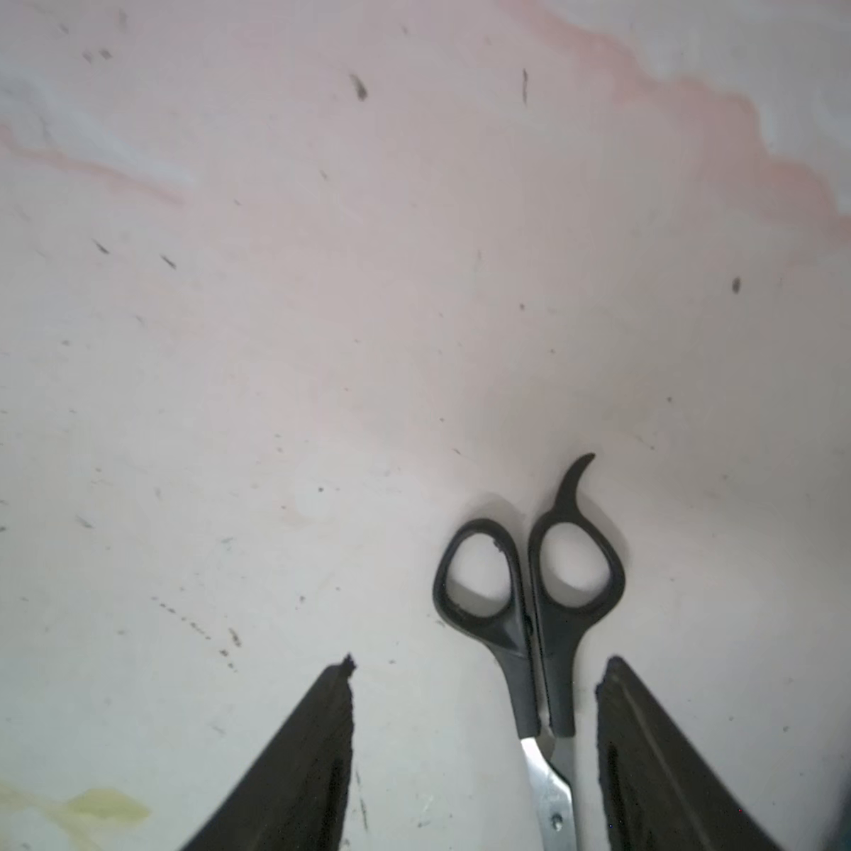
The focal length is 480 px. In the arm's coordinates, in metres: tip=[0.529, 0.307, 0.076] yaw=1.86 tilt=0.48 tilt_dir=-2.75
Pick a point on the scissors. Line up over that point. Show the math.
Scissors: at (535, 627)
Where the gripper would land: (482, 602)
Gap right in the image ≈ 0.015 m
Gap up in the image ≈ -0.006 m
Image right, in the arm's axes = (cos(yaw), sin(yaw)) = (cos(1.86), sin(1.86)) = (-0.285, 0.958)
Image up, in the arm's axes = (-sin(yaw), cos(yaw)) = (-0.958, -0.285)
Move = gap right * image right + gap up * image up = 0.015 * (-0.285, 0.958) + (-0.006) * (-0.958, -0.285) = (0.001, 0.016) m
Goal = tip + move = (0.529, 0.307) + (0.001, 0.016) = (0.530, 0.323) m
Length of the move = sqrt(0.001^2 + 0.016^2) = 0.016 m
Lined up to begin with (within 0.02 m)? 0.016 < 0.02, so yes
